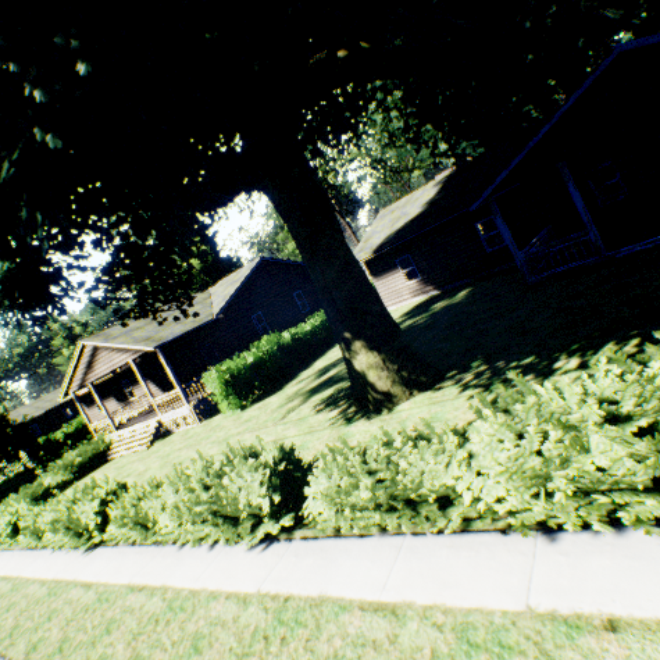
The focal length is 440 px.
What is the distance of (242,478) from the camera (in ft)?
28.7

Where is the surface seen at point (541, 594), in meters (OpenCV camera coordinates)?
(2.11, 2.66, 4.79)

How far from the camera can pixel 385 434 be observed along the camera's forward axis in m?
7.73

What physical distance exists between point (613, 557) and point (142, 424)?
934 inches

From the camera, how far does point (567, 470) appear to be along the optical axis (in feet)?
17.9

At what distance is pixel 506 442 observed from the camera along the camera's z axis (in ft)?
18.9

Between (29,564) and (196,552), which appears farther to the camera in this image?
(29,564)

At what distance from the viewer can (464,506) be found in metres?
5.97

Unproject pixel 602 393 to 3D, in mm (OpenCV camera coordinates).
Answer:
(3185, 743, 5567)

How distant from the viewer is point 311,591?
20.9 feet

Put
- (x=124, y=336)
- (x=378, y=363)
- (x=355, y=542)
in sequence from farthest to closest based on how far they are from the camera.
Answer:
(x=124, y=336) → (x=378, y=363) → (x=355, y=542)

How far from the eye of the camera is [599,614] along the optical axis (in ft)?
14.2

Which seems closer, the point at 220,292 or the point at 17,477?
the point at 220,292

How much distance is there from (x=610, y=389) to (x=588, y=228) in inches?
470

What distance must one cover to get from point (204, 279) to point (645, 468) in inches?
1587

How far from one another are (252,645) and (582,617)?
3943 millimetres

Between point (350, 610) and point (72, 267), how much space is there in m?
12.7

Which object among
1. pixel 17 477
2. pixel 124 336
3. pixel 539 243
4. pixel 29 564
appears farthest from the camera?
pixel 17 477

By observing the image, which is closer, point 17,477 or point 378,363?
point 378,363

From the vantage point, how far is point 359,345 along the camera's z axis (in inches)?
467

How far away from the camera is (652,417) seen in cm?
514

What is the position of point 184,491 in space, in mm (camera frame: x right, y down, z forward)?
(-3216, 3506, 9594)

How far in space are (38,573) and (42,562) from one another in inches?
33.6
